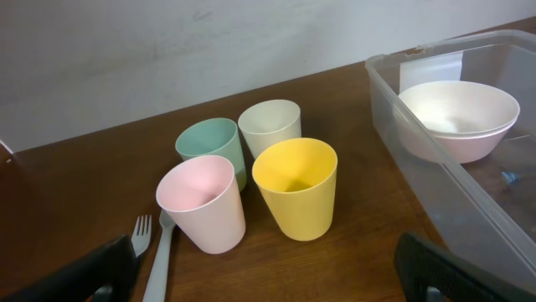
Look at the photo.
### my fingertips and the pale green cup, less than 10 cm apart?
no

### how much do we shift the wrist sideways to center the fingers on the container at pixel 475,195
No need to be exact. Use a full sentence.
The sideways correction needed to align the end effector with the container at pixel 475,195 is 13 cm to the right.

### Forward distance along the gripper's pointing direction, fingertips to the container at pixel 475,195? No need to be exact. Use a full sentence.
Along where the gripper points, the separation between its tips and the container at pixel 475,195 is 7 cm.

